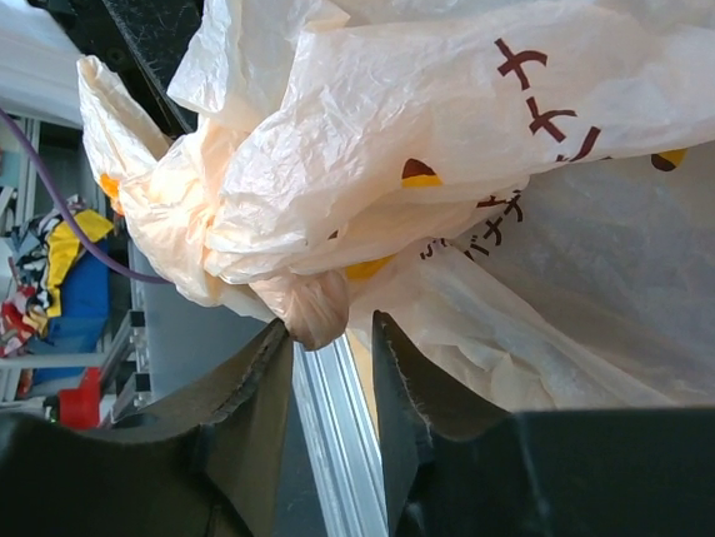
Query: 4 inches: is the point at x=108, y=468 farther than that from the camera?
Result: no
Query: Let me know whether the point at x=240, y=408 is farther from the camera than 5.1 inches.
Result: no
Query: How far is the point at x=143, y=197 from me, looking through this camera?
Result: roughly 5 inches
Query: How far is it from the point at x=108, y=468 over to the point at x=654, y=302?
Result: roughly 7 inches
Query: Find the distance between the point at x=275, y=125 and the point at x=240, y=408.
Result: roughly 2 inches
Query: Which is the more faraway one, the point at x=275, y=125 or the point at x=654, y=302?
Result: the point at x=654, y=302
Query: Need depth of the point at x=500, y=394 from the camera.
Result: roughly 8 inches
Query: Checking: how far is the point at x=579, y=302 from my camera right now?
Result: roughly 8 inches
